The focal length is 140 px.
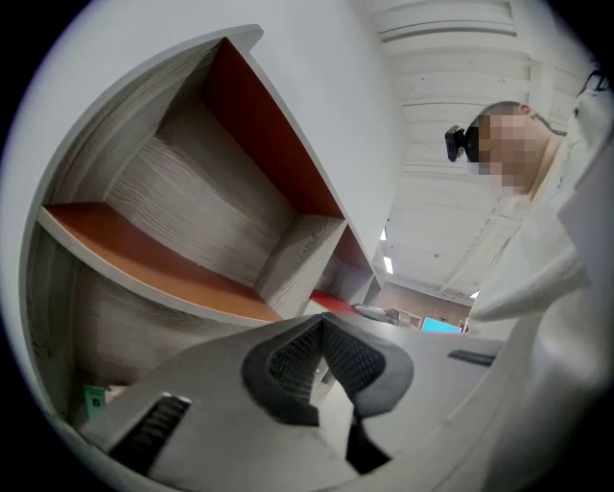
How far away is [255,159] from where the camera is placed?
222 millimetres

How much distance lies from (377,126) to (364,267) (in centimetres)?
69.0

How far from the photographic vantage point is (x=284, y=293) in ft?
0.784

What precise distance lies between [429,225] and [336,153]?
8.611 feet

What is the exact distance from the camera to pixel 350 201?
51.6 cm

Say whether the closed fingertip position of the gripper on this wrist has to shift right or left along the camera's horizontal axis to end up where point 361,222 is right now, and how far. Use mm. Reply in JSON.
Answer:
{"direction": "right", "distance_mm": 200}

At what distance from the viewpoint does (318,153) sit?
34.7cm

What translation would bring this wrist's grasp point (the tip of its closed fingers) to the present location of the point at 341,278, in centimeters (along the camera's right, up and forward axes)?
(9.3, -8.0, 42.2)

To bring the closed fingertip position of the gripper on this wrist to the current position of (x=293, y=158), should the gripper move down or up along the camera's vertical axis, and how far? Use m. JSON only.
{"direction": "up", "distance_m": 0.169}

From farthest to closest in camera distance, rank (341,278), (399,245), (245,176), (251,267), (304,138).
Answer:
(399,245)
(341,278)
(251,267)
(245,176)
(304,138)

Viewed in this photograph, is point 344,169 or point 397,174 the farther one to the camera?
point 397,174

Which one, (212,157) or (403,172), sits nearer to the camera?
(212,157)

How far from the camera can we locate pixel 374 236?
0.803 metres

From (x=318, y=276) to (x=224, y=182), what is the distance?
220mm

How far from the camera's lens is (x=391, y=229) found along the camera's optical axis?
9.413ft

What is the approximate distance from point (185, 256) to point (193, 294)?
106 mm

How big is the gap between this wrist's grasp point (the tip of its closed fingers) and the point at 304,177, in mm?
182

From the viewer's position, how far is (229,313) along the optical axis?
13.7 cm

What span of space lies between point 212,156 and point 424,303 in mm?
6037

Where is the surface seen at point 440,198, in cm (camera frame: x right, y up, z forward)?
(176.9, 62.2, 159.3)

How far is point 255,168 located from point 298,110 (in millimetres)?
192

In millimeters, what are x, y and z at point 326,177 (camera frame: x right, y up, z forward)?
(18, 93, 194)

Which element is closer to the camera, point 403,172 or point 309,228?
point 309,228

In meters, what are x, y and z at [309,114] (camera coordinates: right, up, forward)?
(-0.012, 0.320, 0.292)

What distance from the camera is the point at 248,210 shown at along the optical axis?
0.818ft

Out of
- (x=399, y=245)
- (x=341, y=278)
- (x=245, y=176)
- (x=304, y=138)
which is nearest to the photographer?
(x=304, y=138)

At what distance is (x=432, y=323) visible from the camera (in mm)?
3158
